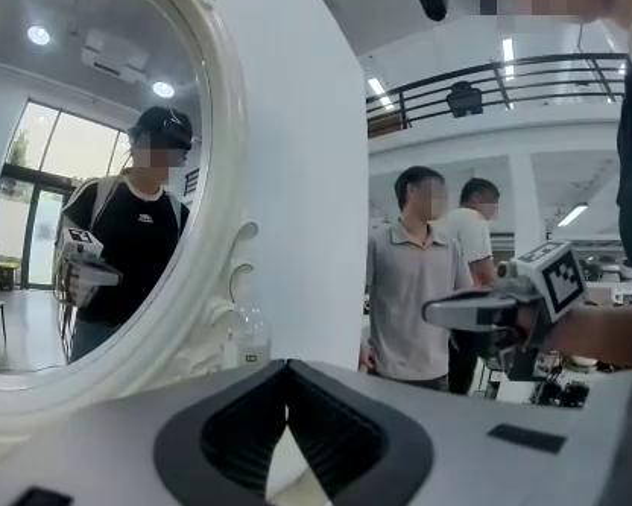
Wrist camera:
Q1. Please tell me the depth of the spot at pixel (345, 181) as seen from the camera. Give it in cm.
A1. 68.2 centimeters

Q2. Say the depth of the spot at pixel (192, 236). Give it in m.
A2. 0.255 meters

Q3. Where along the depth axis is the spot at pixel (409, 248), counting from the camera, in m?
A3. 0.740 meters

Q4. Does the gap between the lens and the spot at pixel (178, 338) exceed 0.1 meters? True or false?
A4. true

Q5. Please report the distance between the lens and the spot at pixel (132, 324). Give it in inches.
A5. 8.0 inches

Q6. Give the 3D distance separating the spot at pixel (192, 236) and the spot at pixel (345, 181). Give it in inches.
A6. 20.8 inches

